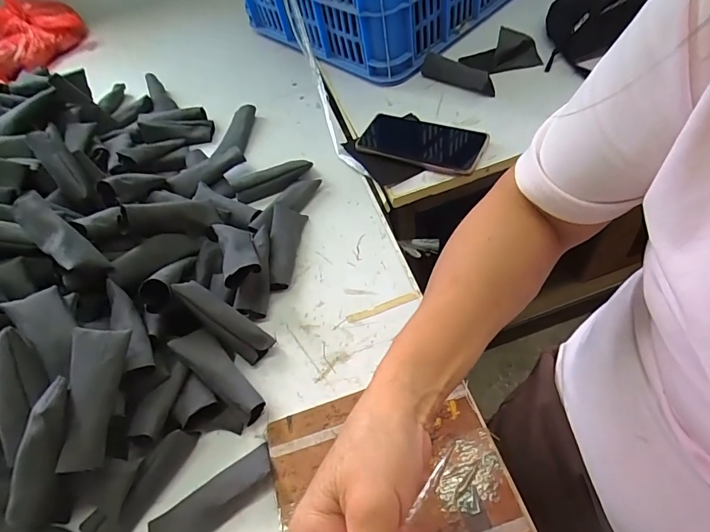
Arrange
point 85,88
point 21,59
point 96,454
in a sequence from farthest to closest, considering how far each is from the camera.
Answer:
point 21,59 > point 85,88 > point 96,454

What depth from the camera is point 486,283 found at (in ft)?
0.942

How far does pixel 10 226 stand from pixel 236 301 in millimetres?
234

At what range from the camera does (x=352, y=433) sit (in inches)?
8.46

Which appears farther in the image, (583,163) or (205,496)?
(205,496)

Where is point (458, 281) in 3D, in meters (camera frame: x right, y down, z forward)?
(0.070, 0.011, 0.287)

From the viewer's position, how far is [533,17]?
75.6 cm

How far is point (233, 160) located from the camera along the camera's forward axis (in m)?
0.560

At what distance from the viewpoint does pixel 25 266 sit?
0.430 metres

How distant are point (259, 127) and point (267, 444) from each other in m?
0.486

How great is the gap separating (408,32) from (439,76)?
0.075 meters

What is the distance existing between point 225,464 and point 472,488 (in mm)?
209

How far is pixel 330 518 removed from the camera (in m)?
0.197

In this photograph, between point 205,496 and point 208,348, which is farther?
point 208,348

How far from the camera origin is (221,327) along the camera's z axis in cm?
40.9

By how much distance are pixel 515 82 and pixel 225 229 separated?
0.455 m

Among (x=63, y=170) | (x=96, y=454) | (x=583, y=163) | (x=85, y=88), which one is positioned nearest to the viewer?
(x=583, y=163)

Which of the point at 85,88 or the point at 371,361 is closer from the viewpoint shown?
the point at 371,361

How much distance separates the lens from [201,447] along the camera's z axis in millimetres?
387

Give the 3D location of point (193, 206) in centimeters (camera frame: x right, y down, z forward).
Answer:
(-18.7, -6.9, 49.0)

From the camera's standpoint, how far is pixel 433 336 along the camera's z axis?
0.843 feet

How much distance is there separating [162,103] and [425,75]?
0.431 metres

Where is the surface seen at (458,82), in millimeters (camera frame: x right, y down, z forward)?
(148, -264, 603)
